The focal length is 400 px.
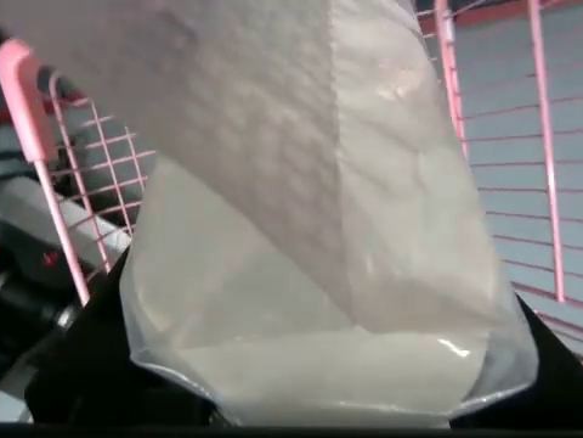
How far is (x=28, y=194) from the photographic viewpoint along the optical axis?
72.0cm

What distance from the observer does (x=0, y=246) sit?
28.86 inches

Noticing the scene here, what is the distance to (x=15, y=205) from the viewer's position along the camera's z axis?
0.715m

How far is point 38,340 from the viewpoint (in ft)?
2.501

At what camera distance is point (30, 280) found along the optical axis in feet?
2.483

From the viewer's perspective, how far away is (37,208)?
28.52 inches

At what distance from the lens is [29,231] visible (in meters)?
0.730

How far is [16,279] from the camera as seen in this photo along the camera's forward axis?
0.753m

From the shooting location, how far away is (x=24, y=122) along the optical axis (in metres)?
0.263
